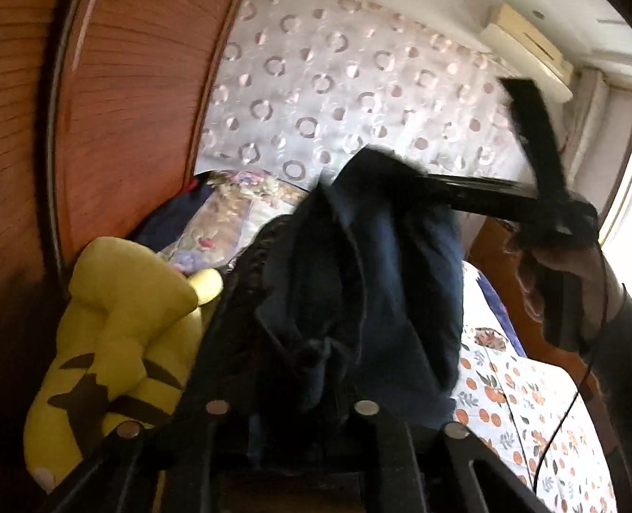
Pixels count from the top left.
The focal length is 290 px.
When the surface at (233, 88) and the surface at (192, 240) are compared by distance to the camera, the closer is the surface at (192, 240).
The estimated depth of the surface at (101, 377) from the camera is 20.8 centimetres.
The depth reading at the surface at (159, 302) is 29.7 centimetres.
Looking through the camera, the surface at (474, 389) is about 30.4 centimetres away.
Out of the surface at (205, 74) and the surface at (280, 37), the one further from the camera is the surface at (280, 37).
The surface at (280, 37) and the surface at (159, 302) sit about 188.8 centimetres from each other.
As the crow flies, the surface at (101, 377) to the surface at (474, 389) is 41.7 centimetres.
